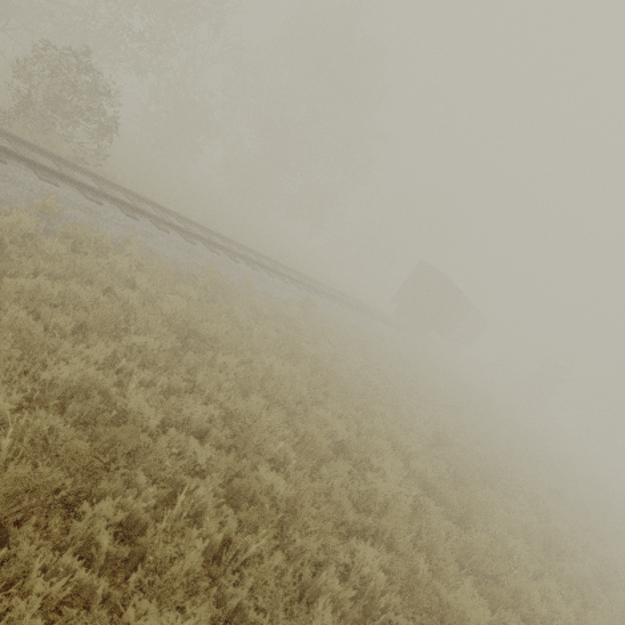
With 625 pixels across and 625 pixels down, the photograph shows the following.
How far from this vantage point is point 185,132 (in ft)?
96.7

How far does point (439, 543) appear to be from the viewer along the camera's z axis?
6.68 m

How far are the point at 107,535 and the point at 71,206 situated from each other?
8216 millimetres

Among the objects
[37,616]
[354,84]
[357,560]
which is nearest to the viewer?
[37,616]

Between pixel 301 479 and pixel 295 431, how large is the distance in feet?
5.16

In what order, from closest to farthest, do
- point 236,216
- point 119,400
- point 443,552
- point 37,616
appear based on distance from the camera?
point 37,616 < point 119,400 < point 443,552 < point 236,216

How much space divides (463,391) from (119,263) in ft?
67.3

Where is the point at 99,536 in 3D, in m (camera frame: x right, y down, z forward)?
(-1.78, 1.90, 3.76)

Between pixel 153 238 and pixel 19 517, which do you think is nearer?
pixel 19 517

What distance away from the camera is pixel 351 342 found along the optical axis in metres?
16.2

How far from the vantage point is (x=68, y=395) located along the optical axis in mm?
5313

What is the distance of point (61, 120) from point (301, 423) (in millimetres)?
11584

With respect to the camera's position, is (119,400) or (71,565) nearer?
(71,565)

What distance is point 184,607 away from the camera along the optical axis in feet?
12.2

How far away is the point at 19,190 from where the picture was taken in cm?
891

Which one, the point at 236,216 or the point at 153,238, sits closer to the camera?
the point at 153,238

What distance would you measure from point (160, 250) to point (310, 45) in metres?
31.9

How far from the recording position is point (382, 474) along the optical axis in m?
7.48

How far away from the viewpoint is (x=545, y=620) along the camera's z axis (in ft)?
22.6

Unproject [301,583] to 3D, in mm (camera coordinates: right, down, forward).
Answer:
(-108, 3052, 4771)

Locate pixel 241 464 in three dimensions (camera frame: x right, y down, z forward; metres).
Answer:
(-0.93, 2.07, 5.85)

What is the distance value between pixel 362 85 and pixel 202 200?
57.8 feet
